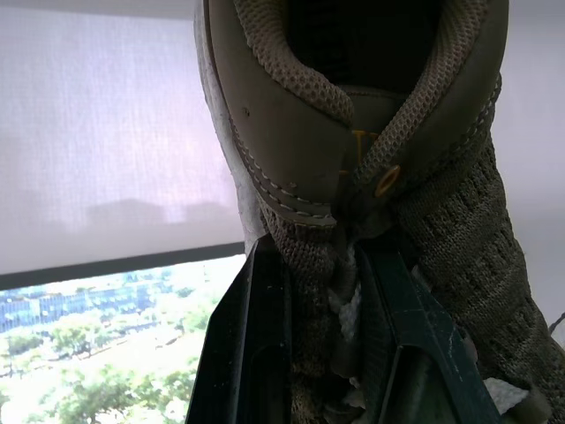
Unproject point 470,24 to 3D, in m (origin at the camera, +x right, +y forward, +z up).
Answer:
(0.033, 0.061, 0.033)

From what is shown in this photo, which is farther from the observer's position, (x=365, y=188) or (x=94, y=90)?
(x=94, y=90)

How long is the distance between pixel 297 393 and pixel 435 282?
0.140 ft

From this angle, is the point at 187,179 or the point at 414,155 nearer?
the point at 414,155

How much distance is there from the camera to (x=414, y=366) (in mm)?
61

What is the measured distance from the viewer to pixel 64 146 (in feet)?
2.205

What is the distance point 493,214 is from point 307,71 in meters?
0.061

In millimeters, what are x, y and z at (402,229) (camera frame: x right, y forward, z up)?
(28, 81, -5)

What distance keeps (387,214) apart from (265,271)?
0.031m

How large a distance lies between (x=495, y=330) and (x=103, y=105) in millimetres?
766

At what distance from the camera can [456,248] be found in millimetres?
83

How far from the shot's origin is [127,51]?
699mm

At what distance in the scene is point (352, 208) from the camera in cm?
7.1

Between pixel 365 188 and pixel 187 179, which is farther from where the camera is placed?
pixel 187 179

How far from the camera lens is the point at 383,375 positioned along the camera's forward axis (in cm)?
6.3

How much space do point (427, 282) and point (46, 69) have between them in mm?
809

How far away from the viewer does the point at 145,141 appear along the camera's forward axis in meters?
0.713

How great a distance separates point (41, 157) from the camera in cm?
66.1

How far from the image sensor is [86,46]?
68.0cm

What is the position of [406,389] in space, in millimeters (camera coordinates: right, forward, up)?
(22, 63, -33)
